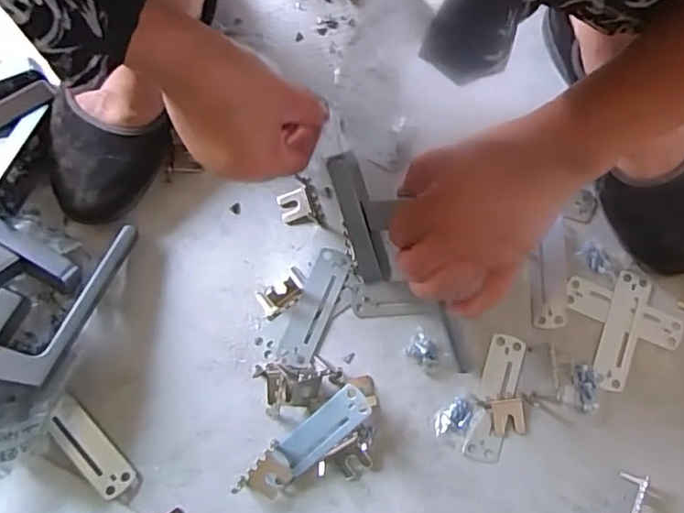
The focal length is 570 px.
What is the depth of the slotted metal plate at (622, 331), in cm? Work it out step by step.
Endpoints: (636, 273), (604, 390)
Real size ~ 9.6 cm
Apparent size = sqrt((636 - 604)**2 + (390 - 273)**2) = 121 px
Depth = focal length * real size / apparent size = 570 * 9.6 / 121 = 45.2 cm
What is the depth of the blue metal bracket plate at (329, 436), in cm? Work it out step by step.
Endpoints: (287, 463), (365, 396)
Real size ~ 7.5 cm
Apparent size = sqrt((365 - 287)**2 + (463 - 396)**2) = 103 px
Depth = focal length * real size / apparent size = 570 * 7.5 / 103 = 41.5 cm
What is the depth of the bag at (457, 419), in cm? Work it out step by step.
Endpoints: (434, 416), (473, 416)
Real size ~ 2.9 cm
Apparent size = 473 - 434 = 39 px
Depth = focal length * real size / apparent size = 570 * 2.9 / 39 = 42.4 cm
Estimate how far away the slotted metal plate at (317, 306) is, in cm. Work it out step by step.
Endpoints: (337, 250), (290, 365)
Real size ~ 9.8 cm
Apparent size = sqrt((337 - 290)**2 + (365 - 250)**2) = 124 px
Depth = focal length * real size / apparent size = 570 * 9.8 / 124 = 45.0 cm
